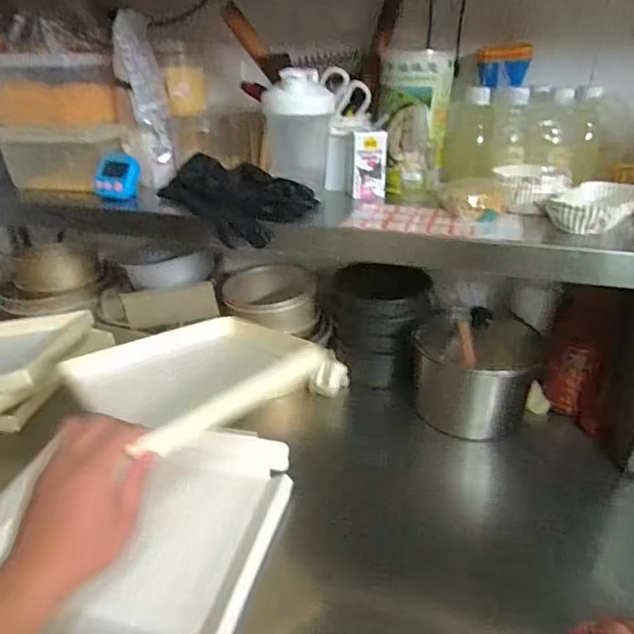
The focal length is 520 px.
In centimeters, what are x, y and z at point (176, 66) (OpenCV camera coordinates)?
(-22.3, -39.6, 82.3)

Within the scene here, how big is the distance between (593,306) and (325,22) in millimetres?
565

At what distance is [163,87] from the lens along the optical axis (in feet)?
2.569

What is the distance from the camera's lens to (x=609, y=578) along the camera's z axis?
0.739m

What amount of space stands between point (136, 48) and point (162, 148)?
137 mm

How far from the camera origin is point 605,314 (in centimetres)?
72.6

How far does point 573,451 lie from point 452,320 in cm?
26.4

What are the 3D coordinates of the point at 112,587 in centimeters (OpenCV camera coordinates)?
(-20.8, 27.5, 53.0)

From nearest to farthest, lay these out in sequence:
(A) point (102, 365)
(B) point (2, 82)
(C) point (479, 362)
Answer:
(A) point (102, 365) → (B) point (2, 82) → (C) point (479, 362)

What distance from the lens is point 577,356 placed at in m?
0.761

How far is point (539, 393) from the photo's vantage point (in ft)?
2.648

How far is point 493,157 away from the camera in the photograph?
27.02 inches

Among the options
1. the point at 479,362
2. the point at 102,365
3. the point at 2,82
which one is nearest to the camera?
the point at 102,365

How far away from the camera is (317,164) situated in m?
0.712

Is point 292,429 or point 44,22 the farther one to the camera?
point 292,429

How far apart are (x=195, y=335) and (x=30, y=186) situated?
1.179 ft

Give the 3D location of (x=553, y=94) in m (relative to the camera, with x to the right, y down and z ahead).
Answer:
(0.308, -0.289, 0.677)

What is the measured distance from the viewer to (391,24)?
2.430ft

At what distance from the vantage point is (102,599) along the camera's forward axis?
515 millimetres

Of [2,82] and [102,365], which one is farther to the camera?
[2,82]

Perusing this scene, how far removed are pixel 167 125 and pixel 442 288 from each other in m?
0.502

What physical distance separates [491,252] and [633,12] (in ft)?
1.225
